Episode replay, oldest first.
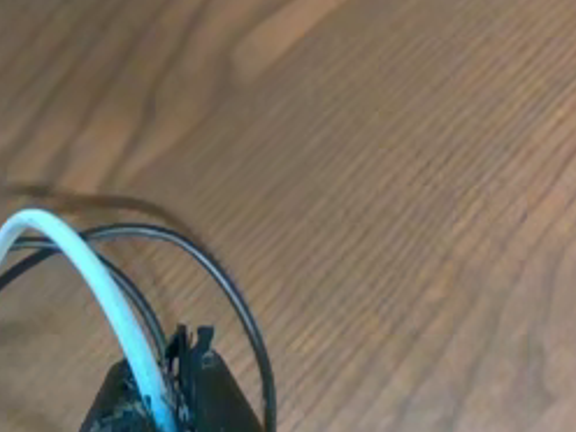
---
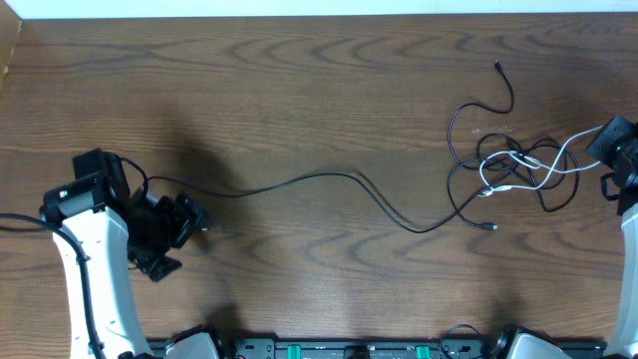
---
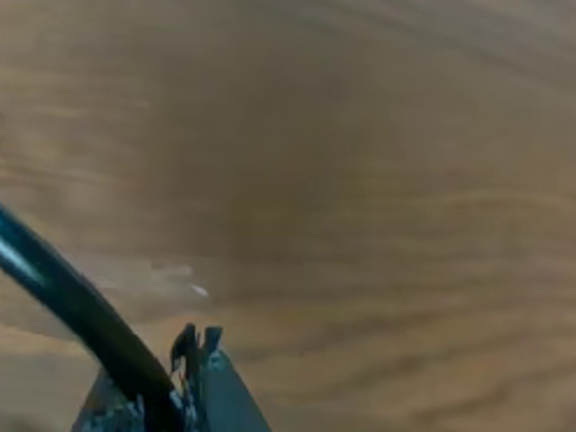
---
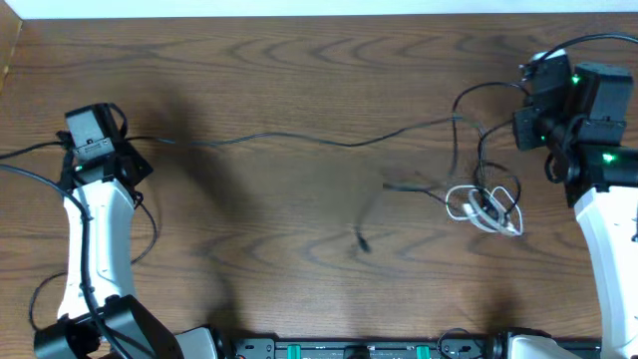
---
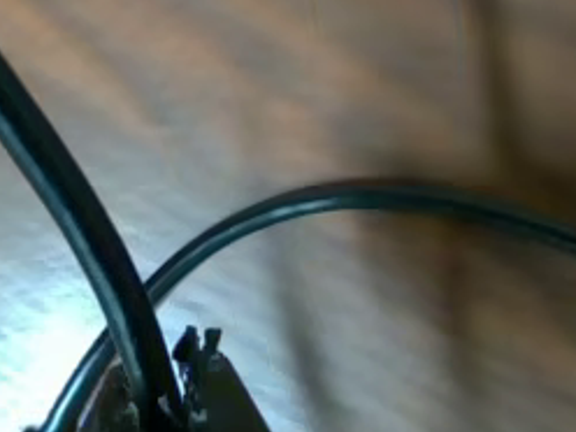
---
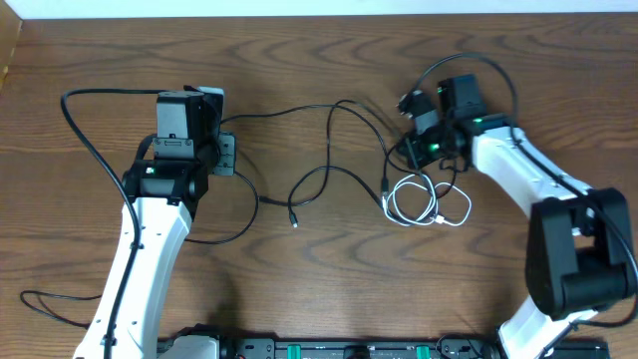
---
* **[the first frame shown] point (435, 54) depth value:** 0.36 m.
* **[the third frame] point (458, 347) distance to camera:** 0.38 m.
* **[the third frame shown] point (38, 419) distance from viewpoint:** 0.30 m.
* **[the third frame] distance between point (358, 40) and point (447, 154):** 0.08 m.
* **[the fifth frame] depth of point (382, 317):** 0.15 m.
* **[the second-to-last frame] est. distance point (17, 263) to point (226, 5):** 0.07 m.
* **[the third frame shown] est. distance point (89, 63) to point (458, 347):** 0.22 m.
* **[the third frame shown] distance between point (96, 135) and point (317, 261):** 0.12 m.
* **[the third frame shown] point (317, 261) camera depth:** 0.37 m.
